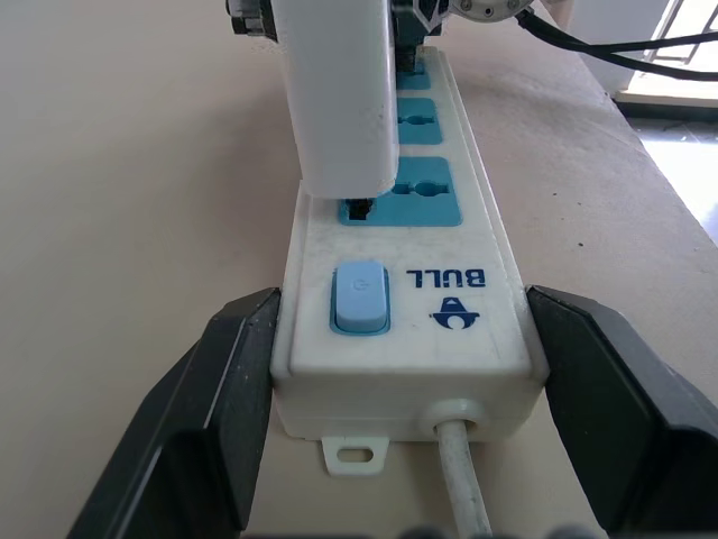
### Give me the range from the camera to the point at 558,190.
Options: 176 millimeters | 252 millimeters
176 millimeters

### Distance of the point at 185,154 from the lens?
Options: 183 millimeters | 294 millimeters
183 millimeters

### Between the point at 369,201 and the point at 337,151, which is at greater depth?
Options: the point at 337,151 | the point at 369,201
the point at 369,201

